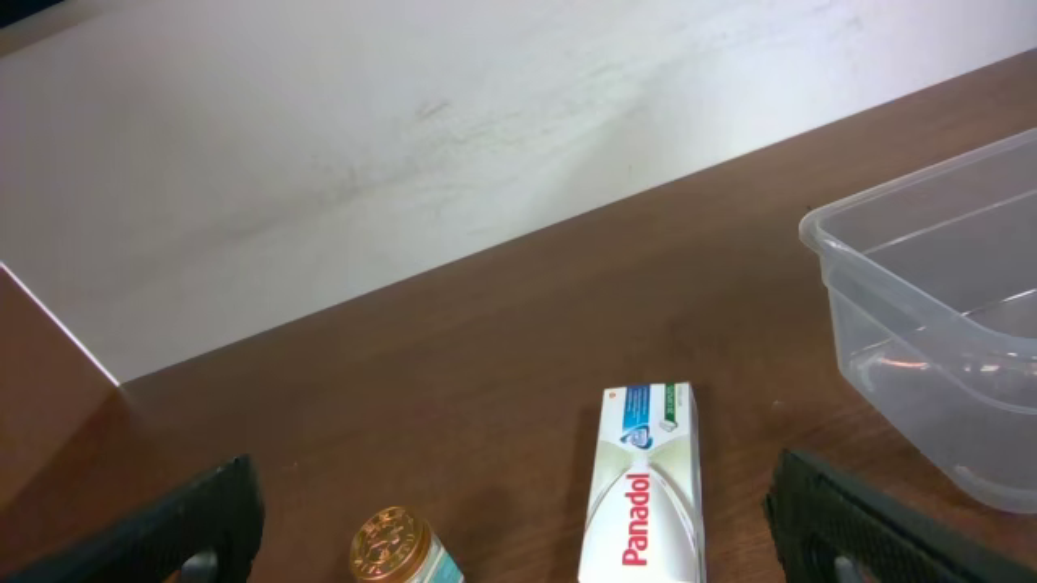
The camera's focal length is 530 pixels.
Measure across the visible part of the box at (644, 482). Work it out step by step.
Real span ≈ 5.2 cm
Opposite edges: (592, 482), (699, 482)
Apparent span = 699 - 592 = 107 px
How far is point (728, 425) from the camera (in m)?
0.300
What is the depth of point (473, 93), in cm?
55.7
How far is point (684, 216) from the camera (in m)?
0.532
